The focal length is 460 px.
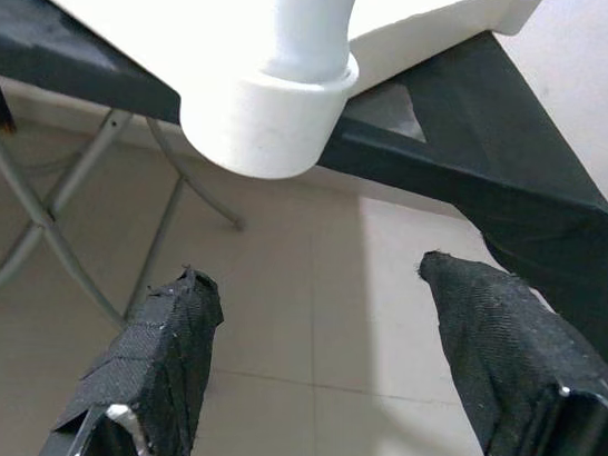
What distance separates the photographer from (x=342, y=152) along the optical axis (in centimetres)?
22.6

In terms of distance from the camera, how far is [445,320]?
3.74 inches

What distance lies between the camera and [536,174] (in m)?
0.25

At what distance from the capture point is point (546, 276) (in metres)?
0.29

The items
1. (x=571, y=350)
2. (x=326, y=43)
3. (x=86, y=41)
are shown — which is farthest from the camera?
(x=86, y=41)

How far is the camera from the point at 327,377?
2.967 feet

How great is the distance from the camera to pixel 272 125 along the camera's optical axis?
147 mm

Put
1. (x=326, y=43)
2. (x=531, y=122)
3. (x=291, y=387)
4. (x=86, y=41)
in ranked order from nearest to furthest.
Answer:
(x=326, y=43), (x=86, y=41), (x=531, y=122), (x=291, y=387)

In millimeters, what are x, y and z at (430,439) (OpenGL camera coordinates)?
(247, -413, -881)

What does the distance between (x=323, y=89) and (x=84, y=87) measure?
5.39 inches

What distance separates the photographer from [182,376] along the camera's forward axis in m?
0.08

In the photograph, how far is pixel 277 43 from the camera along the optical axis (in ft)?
0.42

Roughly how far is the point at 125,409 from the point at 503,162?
0.24 meters

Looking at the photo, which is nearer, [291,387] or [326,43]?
[326,43]

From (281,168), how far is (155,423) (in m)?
0.11

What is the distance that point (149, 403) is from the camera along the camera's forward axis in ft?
0.21

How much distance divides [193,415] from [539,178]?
23.0 cm

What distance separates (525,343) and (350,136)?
0.17 metres

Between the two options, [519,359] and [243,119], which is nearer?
[519,359]

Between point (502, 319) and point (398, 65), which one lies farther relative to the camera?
point (398, 65)

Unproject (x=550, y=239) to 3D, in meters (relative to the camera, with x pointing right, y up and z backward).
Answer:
(0.144, -0.007, -0.266)

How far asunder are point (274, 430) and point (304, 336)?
203 mm

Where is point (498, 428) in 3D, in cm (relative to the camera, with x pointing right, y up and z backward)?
(3.1, -3.2, -7.3)
